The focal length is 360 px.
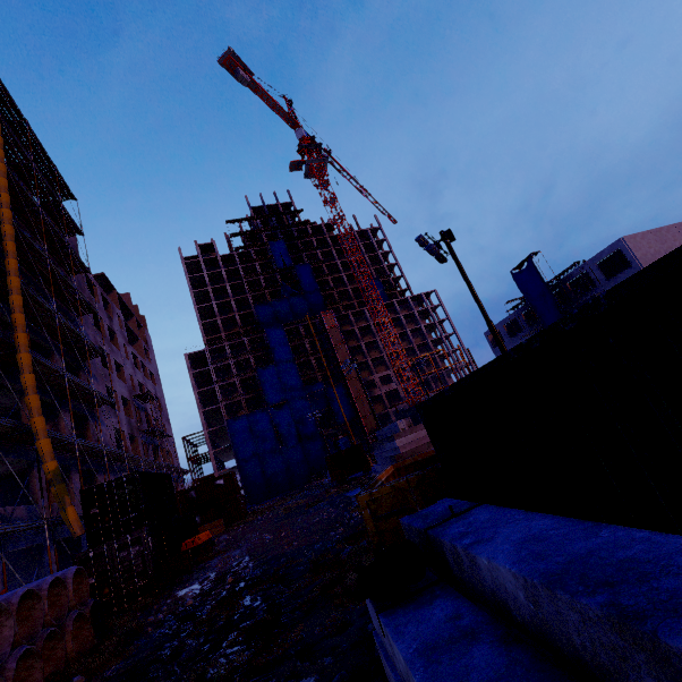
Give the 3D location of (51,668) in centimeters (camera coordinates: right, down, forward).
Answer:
(-688, 784, 872)

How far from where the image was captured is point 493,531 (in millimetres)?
2440

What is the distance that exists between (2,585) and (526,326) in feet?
172

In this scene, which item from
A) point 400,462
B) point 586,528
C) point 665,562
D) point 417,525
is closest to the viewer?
point 665,562

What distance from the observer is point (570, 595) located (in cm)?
143

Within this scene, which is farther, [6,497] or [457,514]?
[6,497]

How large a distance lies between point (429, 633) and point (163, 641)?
940cm

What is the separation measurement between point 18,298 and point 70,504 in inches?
381

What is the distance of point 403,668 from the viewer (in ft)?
7.44

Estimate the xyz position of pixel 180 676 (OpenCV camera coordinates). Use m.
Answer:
(-2.84, 5.98, 6.46)

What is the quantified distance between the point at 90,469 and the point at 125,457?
7.28 feet

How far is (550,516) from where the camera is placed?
7.61ft

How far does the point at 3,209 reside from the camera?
18.3 m

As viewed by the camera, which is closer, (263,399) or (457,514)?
(457,514)

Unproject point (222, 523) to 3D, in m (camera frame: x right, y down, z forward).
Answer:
(-10.55, 16.48, 32.60)

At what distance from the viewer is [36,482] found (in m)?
18.6

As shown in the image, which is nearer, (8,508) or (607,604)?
(607,604)

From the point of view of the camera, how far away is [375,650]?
467 cm

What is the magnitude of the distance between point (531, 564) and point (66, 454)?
27707mm

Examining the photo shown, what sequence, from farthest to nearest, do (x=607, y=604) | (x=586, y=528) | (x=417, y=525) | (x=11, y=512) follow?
(x=11, y=512) → (x=417, y=525) → (x=586, y=528) → (x=607, y=604)

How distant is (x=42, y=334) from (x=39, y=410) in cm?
1113

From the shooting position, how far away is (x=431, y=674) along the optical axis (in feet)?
6.25

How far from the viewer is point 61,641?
899 centimetres
